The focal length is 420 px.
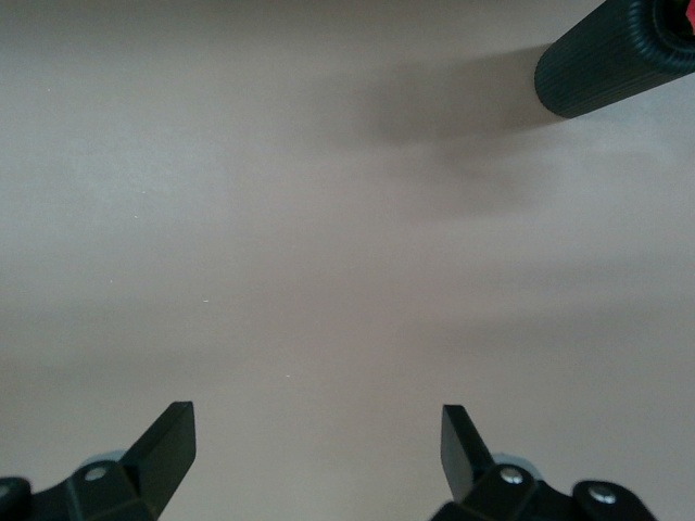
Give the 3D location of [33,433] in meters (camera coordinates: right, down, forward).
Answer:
(-0.456, 0.247, 0.599)

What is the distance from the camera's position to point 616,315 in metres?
0.567

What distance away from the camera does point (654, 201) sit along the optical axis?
54.5 centimetres

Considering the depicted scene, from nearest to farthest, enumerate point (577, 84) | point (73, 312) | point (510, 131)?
point (577, 84) → point (510, 131) → point (73, 312)

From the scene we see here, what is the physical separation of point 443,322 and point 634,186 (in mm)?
306

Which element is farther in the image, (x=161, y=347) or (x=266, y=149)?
(x=161, y=347)

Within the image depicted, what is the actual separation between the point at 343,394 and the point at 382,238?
225mm

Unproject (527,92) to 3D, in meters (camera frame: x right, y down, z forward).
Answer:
(0.224, -0.214, 0.527)

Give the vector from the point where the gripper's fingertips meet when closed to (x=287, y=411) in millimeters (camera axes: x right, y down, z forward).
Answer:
(-78, 152, 428)

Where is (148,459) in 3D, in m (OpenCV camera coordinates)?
(-0.056, 0.054, 0.114)

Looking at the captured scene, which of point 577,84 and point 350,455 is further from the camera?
point 350,455

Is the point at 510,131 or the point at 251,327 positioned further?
the point at 251,327

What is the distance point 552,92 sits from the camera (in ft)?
1.619

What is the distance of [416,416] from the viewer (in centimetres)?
59.1

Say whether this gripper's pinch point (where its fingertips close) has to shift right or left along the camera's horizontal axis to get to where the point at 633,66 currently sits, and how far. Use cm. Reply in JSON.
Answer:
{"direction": "right", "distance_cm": 26.0}

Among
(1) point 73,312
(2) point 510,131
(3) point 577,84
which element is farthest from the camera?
(1) point 73,312

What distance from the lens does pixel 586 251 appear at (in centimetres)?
55.5

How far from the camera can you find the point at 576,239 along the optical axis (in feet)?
1.814

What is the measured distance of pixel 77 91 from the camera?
20.91 inches

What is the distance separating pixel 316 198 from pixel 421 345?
0.245 meters

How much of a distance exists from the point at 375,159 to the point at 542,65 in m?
0.230

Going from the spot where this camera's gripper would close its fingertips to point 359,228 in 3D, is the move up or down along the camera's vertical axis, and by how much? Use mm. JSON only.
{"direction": "up", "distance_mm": 104}

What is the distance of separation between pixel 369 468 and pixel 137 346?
371mm

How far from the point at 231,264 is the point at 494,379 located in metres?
0.393

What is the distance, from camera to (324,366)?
58.1 cm

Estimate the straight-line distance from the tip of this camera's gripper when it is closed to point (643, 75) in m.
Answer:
0.408

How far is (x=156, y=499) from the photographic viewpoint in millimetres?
124
